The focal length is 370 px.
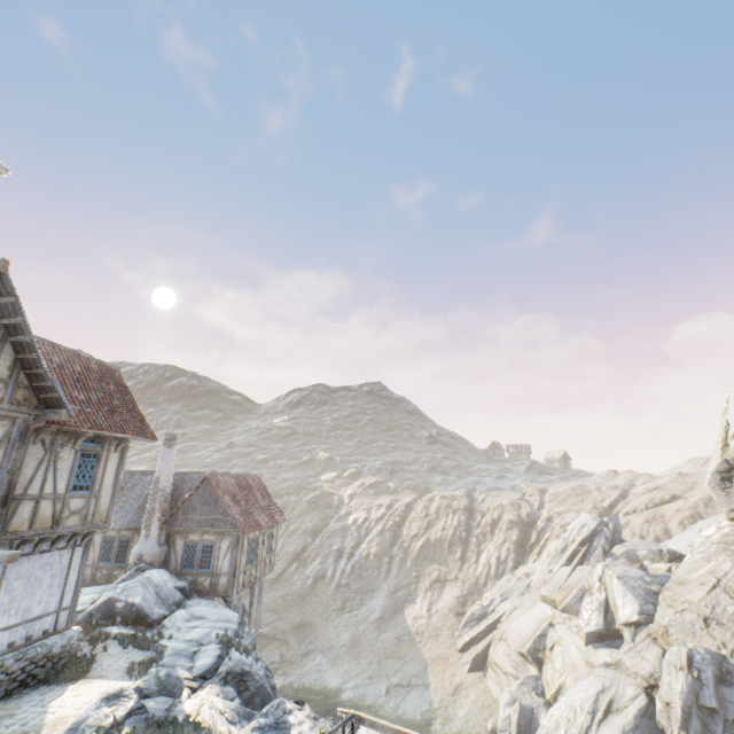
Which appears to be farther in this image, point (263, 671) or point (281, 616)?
point (281, 616)

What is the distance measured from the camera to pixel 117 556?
20094 mm

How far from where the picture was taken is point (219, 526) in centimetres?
1939

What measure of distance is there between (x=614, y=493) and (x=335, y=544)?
3953 centimetres

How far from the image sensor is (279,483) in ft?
218

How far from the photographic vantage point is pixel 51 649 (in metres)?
10.8

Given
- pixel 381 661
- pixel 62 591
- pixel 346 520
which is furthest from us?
pixel 346 520

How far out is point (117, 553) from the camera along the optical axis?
2016 cm

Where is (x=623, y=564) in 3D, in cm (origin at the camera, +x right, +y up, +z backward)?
(1824, -1407, -2611)

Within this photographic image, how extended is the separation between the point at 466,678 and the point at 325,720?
84.4 feet

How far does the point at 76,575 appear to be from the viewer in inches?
468

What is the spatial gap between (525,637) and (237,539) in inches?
911

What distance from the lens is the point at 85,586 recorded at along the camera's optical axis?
63.6 feet

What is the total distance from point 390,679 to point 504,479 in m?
51.7

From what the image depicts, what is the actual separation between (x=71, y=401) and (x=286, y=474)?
63.4 metres

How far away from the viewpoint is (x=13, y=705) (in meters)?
9.34

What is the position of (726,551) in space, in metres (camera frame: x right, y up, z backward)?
(21.03, -10.77, -21.47)

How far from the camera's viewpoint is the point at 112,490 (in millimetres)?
12680

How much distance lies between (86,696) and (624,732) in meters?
22.2

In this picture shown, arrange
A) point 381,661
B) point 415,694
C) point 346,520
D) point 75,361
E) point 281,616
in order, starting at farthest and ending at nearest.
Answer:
point 346,520
point 281,616
point 381,661
point 415,694
point 75,361

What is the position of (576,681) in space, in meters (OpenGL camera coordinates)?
(12.56, -18.89, -22.02)

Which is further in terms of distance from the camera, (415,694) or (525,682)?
(415,694)

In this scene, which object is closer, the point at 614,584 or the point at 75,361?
the point at 75,361
